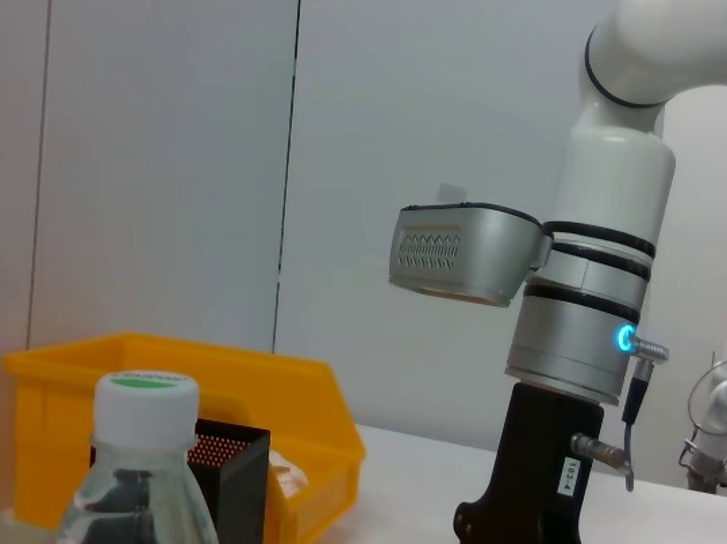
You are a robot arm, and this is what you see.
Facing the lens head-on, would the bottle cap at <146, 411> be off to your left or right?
Right.

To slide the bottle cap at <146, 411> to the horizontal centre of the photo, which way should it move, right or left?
Right.

